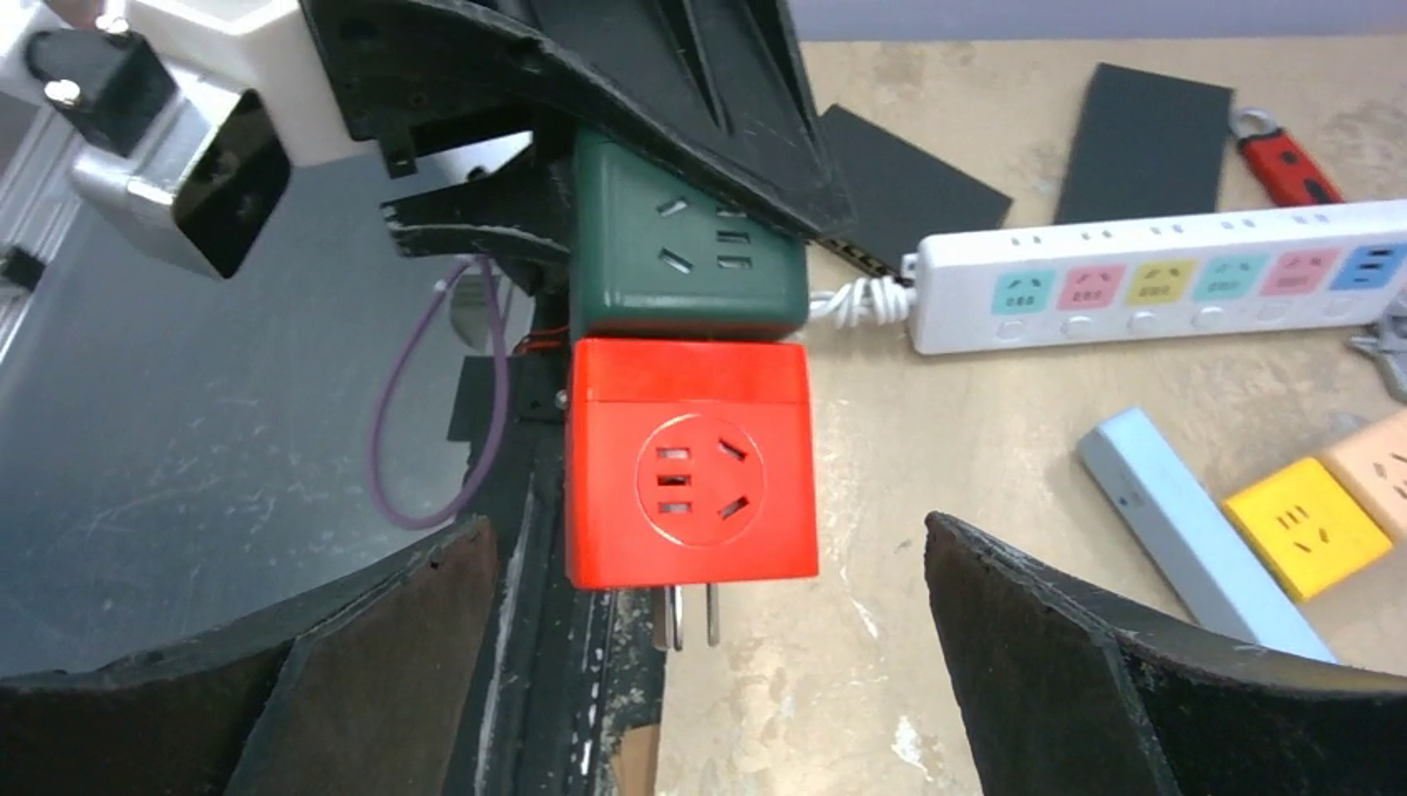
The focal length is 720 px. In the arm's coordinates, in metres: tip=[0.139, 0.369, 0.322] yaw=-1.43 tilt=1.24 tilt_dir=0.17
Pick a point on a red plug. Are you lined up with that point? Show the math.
Red plug: at (691, 476)
Where the gripper would land, going straight down: (715, 555)
Error right in the picture ≈ -0.005 m
Error up in the picture ≈ 0.017 m
Picture right, in the arm's axes = (cos(yaw), sin(yaw)) = (cos(-1.43), sin(-1.43)) = (0.140, -0.990)
Picture up, in the arm's axes = (-sin(yaw), cos(yaw)) = (0.990, 0.140)
Move = error right × picture right + error up × picture up = -0.005 × (0.140, -0.990) + 0.017 × (0.990, 0.140) = (0.016, 0.007) m
Target = tip + move = (0.139, 0.369) + (0.016, 0.007) = (0.155, 0.376) m
Distance to move = √(0.016² + 0.007²) = 0.017 m
Lined up (within 0.02 m)? 0.017 < 0.02, so yes
